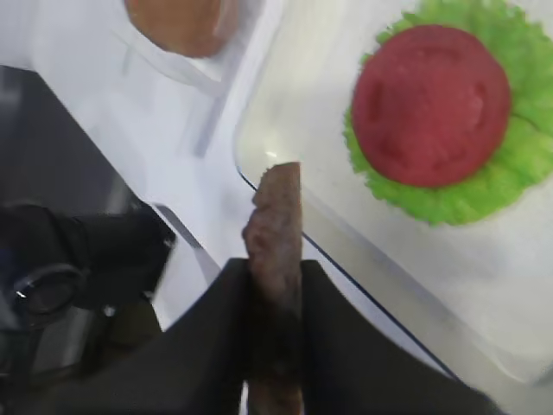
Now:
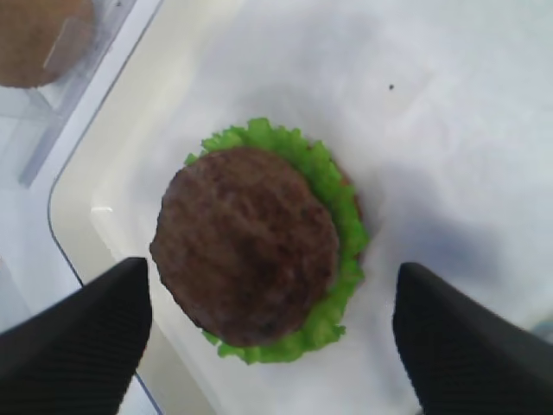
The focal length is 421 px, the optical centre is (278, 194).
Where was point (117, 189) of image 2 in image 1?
[287, 125]
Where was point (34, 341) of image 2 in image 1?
on the gripper
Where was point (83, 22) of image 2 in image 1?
out of view
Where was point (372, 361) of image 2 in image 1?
out of view
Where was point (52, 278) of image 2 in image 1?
[236, 225]
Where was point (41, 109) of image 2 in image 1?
[206, 86]
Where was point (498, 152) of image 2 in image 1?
out of view
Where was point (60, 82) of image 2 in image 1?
[219, 57]
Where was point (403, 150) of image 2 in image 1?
out of view
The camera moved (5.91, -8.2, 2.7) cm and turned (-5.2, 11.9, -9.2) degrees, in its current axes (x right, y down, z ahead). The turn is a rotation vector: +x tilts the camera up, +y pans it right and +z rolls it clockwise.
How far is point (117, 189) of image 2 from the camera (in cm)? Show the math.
Match in image 1: (287, 125)
Lens distortion: small
Corrected for the turn = (287, 125) rotated by (5.2, -11.9, 9.2) degrees = (213, 79)
Shift in y = 79 - 189 = -110 px
Pixels from centre = 79 - 194 = -115 px
Depth = (focal length * move down - pixels from centre * move ahead) / shift = (421 * (-8.2) - (-115) * 2.7) / (-110) = (-3452.2 - (-310.5)) / (-110) = -3141.7 / (-110) = 28.6 cm
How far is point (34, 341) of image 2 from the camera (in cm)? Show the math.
Match in image 1: it moves with the camera, so can't triangulate
Depth: about 7.3 cm
